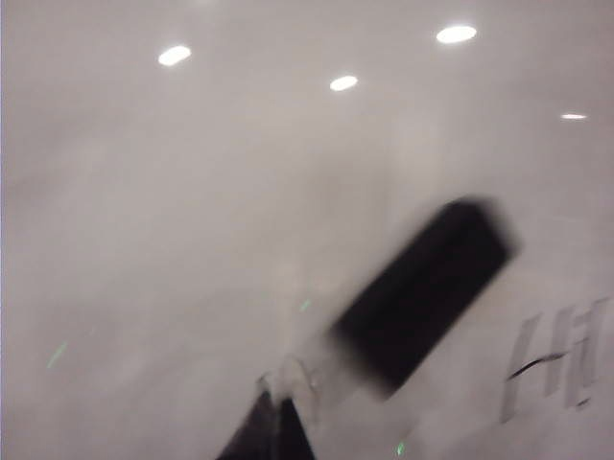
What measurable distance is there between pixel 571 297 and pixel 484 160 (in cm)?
14.3

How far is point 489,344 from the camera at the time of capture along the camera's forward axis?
33.0cm

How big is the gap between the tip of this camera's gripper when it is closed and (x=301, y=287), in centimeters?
18.0

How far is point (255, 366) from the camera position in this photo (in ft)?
0.869

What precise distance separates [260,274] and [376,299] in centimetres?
7.9

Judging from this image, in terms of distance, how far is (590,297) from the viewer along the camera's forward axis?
0.371 meters

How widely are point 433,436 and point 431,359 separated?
0.055 m

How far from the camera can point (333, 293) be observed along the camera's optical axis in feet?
0.917

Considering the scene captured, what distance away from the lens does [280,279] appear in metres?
0.270

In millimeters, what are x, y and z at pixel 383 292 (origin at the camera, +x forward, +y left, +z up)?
(288, -45, -41)

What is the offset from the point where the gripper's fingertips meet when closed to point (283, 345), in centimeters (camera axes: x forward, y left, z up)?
(17.6, 1.0, -3.3)

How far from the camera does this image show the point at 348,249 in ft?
0.923

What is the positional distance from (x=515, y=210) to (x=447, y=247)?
76 millimetres

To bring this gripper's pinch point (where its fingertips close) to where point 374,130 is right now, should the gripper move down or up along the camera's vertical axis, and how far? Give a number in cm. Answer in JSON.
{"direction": "up", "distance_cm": 10.5}

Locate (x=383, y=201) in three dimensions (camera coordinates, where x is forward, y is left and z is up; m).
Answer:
(0.291, -0.046, 0.020)

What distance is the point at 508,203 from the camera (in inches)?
13.05

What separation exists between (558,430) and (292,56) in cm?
36.3

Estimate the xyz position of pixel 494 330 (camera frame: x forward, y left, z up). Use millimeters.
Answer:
(331, -136, -75)

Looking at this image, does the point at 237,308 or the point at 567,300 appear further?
the point at 567,300

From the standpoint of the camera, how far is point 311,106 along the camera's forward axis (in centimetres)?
27.5

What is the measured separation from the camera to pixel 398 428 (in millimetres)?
301

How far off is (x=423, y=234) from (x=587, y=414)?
238 millimetres

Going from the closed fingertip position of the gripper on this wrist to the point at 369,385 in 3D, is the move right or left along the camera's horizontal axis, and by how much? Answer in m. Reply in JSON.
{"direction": "right", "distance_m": 0.046}
